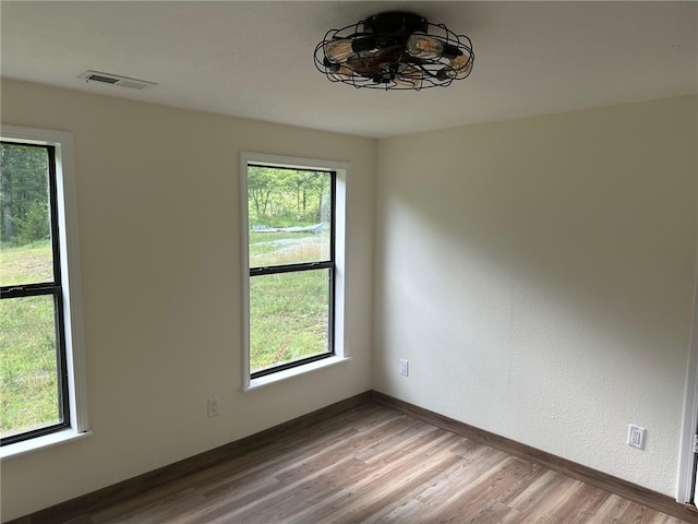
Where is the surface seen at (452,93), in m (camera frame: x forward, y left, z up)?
(2.37, -0.50, 0.81)

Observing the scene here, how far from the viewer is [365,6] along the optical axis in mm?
1400

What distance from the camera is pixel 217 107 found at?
2701 millimetres

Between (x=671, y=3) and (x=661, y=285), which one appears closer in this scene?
(x=671, y=3)

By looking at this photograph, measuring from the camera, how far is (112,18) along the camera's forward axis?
4.82 feet

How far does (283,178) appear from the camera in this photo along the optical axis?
3383 millimetres

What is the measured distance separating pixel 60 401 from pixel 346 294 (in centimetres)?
198

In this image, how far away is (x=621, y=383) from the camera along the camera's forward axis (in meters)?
2.73

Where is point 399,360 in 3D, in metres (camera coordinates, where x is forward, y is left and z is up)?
(3.85, -0.40, -0.78)

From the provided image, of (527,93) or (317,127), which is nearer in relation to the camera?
(527,93)

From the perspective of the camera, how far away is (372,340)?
404 centimetres

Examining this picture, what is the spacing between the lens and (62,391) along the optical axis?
2.52 meters

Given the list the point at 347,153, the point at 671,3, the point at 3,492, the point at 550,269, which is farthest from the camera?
the point at 347,153

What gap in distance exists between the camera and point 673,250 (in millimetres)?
2506

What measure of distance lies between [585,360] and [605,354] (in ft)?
0.41

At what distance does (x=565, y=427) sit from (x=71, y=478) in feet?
9.09

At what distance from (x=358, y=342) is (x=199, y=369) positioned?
4.52ft

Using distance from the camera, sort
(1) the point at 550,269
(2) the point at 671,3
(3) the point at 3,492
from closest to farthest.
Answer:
1. (2) the point at 671,3
2. (3) the point at 3,492
3. (1) the point at 550,269

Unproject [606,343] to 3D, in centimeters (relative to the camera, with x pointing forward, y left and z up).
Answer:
(276, -146, -46)

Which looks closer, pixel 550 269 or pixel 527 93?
pixel 527 93

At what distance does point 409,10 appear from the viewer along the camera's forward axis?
1429mm

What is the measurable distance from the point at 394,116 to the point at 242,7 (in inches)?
64.7

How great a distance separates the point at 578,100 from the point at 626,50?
84cm
